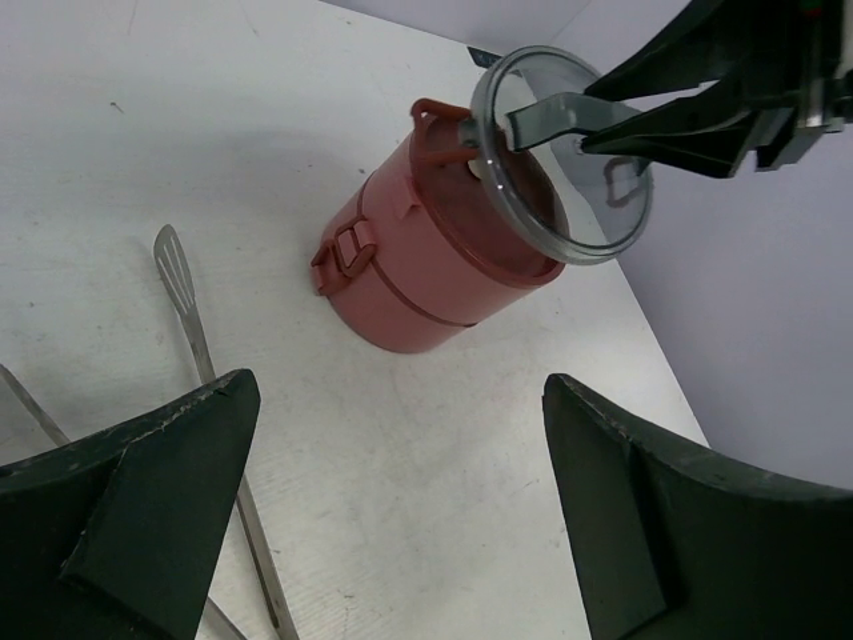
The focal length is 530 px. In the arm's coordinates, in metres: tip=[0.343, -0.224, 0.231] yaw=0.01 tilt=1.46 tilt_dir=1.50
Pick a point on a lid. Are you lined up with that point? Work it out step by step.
Lid: pixel (531, 107)
Going straight down, the gripper lands at: (186, 510)
Gap right in the picture: about 0.083 m
Gap up in the picture: about 0.191 m
Picture right, in the arm's axes = (cos(yaw), sin(yaw)) = (cos(0.01), sin(0.01)) = (1.000, 0.010)
Picture up, in the arm's axes = (-sin(yaw), cos(yaw)) = (-0.010, 1.000)
Move = gap right * picture right + gap up * picture up = 0.083 * (1.000, 0.010) + 0.191 * (-0.010, 1.000) = (0.081, 0.192) m
Goal = tip + move = (0.343, -0.224) + (0.081, 0.192) = (0.424, -0.032) m
Length of the move = sqrt(0.081^2 + 0.192^2) = 0.208 m
Lined up (within 0.02 m)? 0.208 >= 0.02, so no
